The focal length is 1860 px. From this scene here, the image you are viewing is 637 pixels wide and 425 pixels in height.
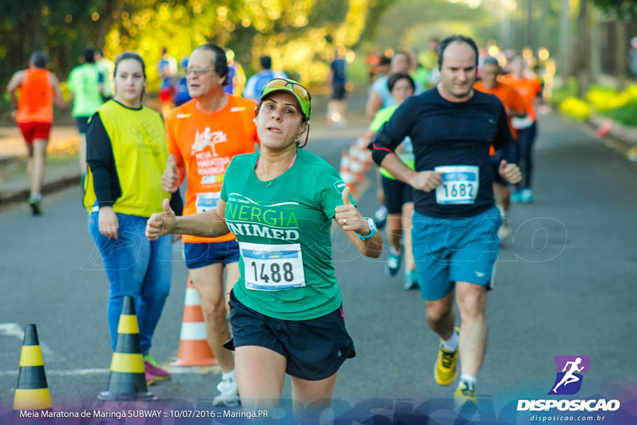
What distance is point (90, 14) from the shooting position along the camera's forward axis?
52.3m

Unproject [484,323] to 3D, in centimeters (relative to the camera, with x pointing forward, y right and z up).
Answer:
(1048, 93, -62)

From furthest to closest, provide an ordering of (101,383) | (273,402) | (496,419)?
(101,383) > (496,419) > (273,402)

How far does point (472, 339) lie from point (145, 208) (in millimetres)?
2106

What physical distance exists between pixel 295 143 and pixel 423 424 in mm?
2118

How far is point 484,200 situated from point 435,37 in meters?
40.3

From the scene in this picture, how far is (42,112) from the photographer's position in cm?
2542

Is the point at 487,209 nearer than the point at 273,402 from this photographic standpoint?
No

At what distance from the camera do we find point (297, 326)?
7695 mm

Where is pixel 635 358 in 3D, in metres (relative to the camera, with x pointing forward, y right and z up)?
(12.16, 2.07, -0.95)

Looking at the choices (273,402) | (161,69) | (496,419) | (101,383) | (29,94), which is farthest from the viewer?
(161,69)

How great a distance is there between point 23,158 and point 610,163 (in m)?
11.4

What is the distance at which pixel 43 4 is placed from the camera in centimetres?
4644

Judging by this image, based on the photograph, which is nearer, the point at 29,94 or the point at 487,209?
the point at 487,209

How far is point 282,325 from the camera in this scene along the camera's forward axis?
25.2 feet

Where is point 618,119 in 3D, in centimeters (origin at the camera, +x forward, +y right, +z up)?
(4781, 770, 238)

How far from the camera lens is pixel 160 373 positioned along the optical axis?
1152 centimetres

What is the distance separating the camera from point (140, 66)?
37.2ft

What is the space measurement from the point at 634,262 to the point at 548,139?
94.0ft

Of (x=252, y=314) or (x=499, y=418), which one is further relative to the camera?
(x=499, y=418)

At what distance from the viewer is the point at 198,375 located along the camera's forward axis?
11.8 metres

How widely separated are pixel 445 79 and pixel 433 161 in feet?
1.63

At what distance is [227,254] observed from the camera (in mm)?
10711
